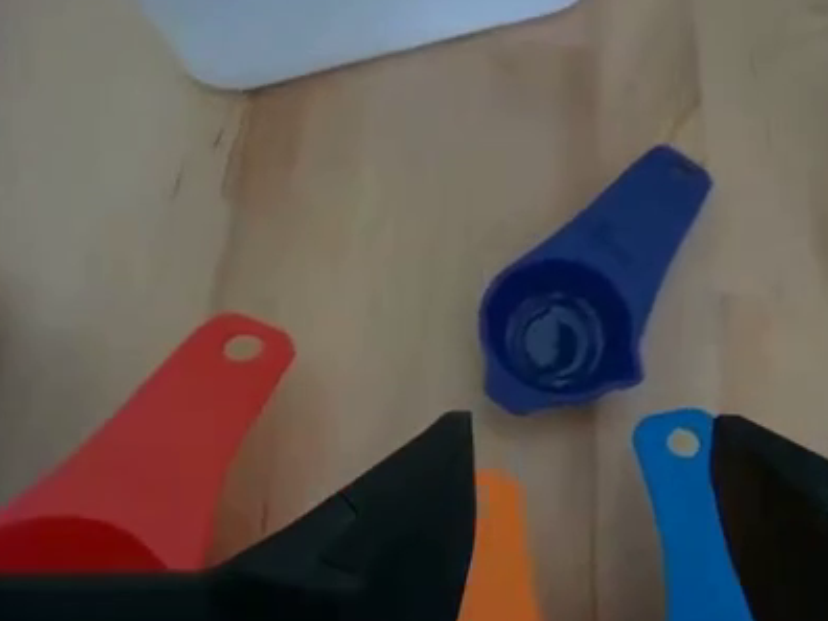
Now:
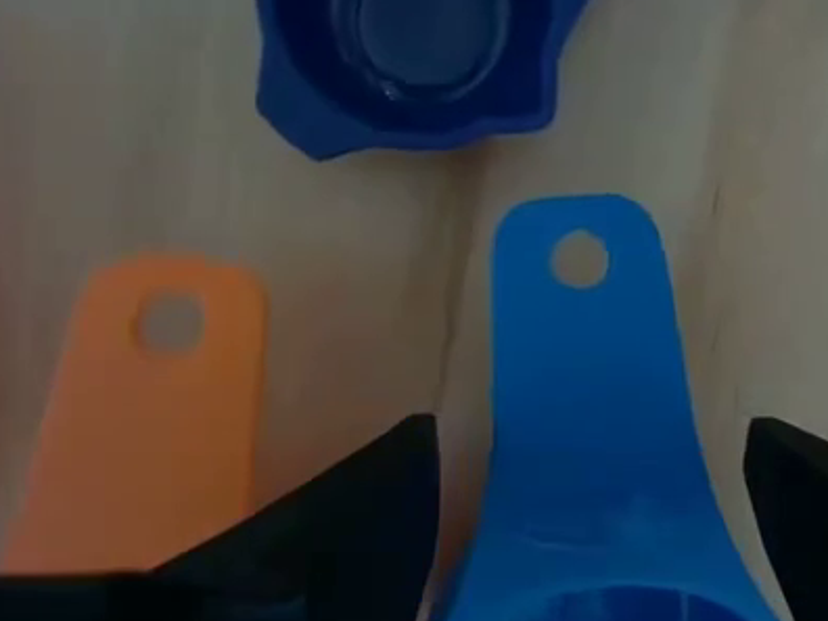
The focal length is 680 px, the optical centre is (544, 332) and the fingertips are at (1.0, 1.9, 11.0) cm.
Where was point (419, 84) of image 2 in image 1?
[558, 373]
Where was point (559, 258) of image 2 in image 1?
[671, 443]
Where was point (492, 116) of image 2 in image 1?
[609, 380]
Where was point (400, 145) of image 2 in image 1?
[562, 402]
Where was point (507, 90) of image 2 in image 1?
[613, 368]
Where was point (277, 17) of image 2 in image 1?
[489, 339]
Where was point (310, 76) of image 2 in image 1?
[508, 370]
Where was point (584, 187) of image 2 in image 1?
[675, 406]
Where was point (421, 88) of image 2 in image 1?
[561, 375]
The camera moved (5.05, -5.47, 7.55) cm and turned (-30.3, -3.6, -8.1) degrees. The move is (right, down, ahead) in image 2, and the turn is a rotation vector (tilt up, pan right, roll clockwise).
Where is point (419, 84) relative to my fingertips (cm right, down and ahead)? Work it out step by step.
Match in image 1: (558, 373)
Lens distortion: small
Corrected for the turn = (558, 373) rotated by (30.3, 3.6, 8.1) degrees = (627, -6)
Parallax in x = 627 - 419 = 208 px
Pixels from centre = 627 - 544 = 83 px
Depth = (focal length · move right - pixels from centre · move ahead) / parallax = (680 · 5.05 - 83 · 7.55) / 208 = (3434 - 626.65) / 208 = 2807.35 / 208 = 13.5 cm
Right of the camera = (x - centre x) · depth / focal length = (419 - 544) · 13.5 / 680 = -2.5 cm
Down from the camera = (y - centre y) · depth / focal length = (84 - 332) · 13.5 / 680 = -4.9 cm
Offset = (right, down, depth) - fingertips = (-2.5, -4.9, 13.5) - (1.0, 1.9, 11.0) = (-3.5, -6.8, 2.5) cm
Would closing now pinch that exact spot? no
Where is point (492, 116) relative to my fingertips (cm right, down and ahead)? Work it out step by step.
Match in image 1: (609, 380)
Lens distortion: small
Corrected for the turn = (609, 380) rotated by (30.3, 3.6, 8.1) degrees = (682, 10)
Parallax in x = 682 - 492 = 190 px
Pixels from centre = 682 - 544 = 138 px
Depth = (focal length · move right - pixels from centre · move ahead) / parallax = (680 · 5.05 - 138 · 7.55) / 190 = (3434 - 1041.9) / 190 = 2392.1 / 190 = 12.6 cm
Right of the camera = (x - centre x) · depth / focal length = (492 - 544) · 12.6 / 680 = -1.0 cm
Down from the camera = (y - centre y) · depth / focal length = (116 - 332) · 12.6 / 680 = -4.0 cm
Offset = (right, down, depth) - fingertips = (-1.0, -4.0, 12.6) - (1.0, 1.9, 11.0) = (-2.0, -5.9, 1.6) cm
Would closing now pinch that exact spot? no
